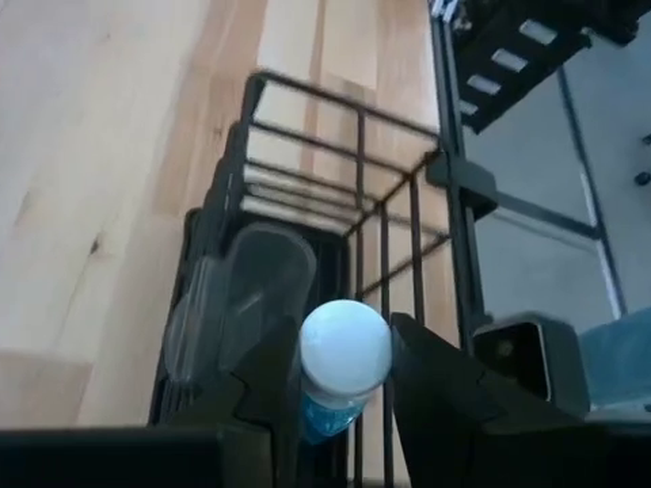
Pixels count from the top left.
[request] Estimate the distance between the camera and point <198, 44>. No need to be exact.
[reply] roughly 26 centimeters
[request] Estimate the distance between the camera and the white cap at <346, 344>. No need to be exact.
[reply] roughly 10 centimeters
[request] Estimate the distance between the camera and point <137, 193>. No need to be exact.
[reply] roughly 21 centimeters
[request] Estimate the distance between the camera and point <498, 163>. No need to be exact.
[reply] roughly 175 centimeters
[request] Estimate the distance between the camera and point <320, 156>. No need to be exact.
[reply] roughly 27 centimeters
[request] Estimate the distance between the camera and point <444, 298>. No need to be exact.
[reply] roughly 26 centimeters
